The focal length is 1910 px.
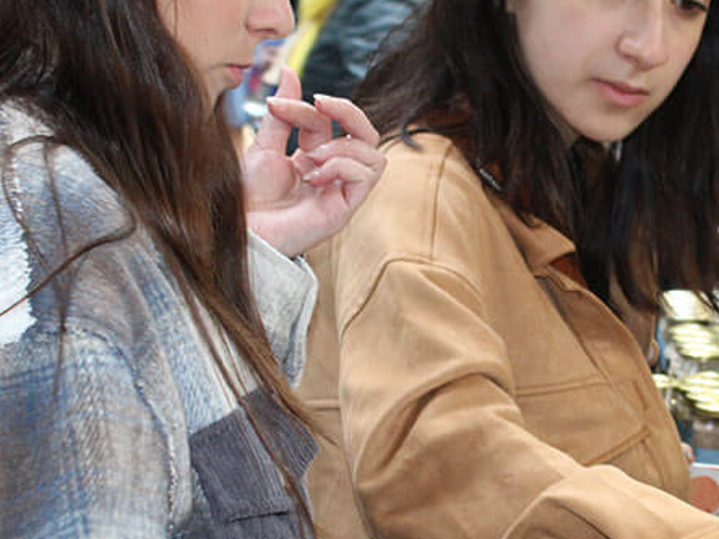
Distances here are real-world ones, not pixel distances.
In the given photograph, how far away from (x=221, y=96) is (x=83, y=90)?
18 cm

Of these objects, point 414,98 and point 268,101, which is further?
point 414,98

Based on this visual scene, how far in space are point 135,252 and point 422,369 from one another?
28.7 inches

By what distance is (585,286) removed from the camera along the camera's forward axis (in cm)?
230

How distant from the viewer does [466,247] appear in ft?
6.83

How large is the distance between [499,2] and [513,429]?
2.30ft

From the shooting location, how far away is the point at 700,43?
8.51ft

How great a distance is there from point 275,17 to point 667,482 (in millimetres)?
1075

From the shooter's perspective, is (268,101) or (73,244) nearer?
(73,244)

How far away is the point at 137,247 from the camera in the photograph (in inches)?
46.8

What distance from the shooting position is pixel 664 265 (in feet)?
8.44

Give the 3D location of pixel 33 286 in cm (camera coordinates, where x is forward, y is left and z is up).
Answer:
(111, 18, -1)

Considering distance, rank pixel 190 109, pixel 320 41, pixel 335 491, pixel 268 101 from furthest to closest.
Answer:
1. pixel 320 41
2. pixel 335 491
3. pixel 268 101
4. pixel 190 109

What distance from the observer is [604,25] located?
7.47 feet

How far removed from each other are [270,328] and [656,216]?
112cm

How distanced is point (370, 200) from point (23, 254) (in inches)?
40.2

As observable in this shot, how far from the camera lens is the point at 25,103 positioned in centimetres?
122

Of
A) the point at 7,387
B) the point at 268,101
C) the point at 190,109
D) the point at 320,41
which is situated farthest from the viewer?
the point at 320,41

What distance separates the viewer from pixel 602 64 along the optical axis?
229 centimetres

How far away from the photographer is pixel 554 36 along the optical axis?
7.53 ft

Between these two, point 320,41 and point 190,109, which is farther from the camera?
point 320,41

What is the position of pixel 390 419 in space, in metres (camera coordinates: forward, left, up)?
(1.86, -0.03, -0.15)

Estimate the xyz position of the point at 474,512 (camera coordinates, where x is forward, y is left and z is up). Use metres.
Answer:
(1.83, -0.11, -0.23)
